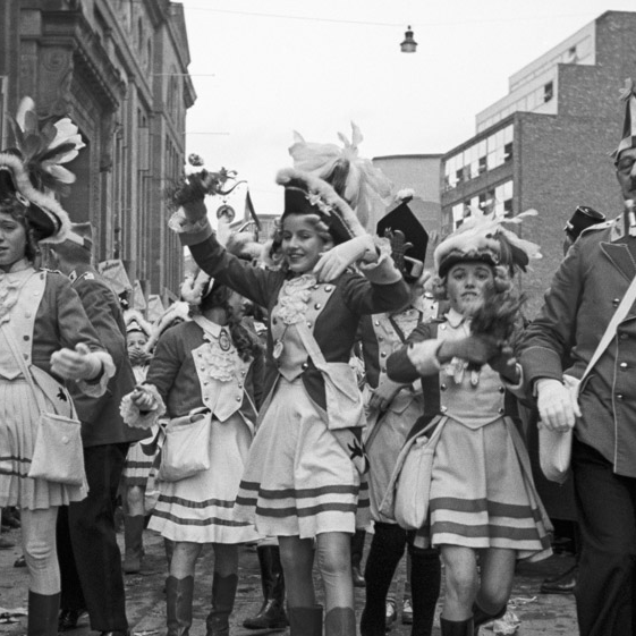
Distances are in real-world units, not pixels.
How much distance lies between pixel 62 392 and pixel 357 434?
125 cm

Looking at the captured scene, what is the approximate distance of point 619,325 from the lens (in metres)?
4.88

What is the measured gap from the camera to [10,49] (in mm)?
29067

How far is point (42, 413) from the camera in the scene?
5.40 meters

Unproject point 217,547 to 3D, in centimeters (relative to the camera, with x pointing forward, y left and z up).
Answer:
(643, 49, -111)

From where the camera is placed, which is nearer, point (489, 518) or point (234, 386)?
point (489, 518)

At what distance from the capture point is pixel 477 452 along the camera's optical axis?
5.17 meters

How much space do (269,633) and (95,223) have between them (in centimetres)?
3317

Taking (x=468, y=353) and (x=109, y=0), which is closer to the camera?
(x=468, y=353)

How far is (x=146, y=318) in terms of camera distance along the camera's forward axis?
485 inches

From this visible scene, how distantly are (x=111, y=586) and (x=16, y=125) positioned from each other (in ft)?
7.46

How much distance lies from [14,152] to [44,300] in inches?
29.6

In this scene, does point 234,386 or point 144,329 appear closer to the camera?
point 234,386

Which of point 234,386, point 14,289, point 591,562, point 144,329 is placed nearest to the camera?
point 591,562

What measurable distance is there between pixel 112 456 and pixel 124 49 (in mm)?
42727

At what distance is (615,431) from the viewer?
477cm

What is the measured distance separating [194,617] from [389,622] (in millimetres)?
1147

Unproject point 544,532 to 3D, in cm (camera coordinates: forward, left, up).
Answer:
(517, -88, -84)

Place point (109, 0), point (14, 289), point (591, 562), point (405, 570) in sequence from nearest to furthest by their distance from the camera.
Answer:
point (591, 562), point (14, 289), point (405, 570), point (109, 0)

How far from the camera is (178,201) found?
18.5 ft

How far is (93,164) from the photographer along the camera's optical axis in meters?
39.3

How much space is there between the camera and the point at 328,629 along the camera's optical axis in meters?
5.13

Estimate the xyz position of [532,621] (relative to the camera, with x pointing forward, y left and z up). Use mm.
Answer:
(7531, -1221, -1730)
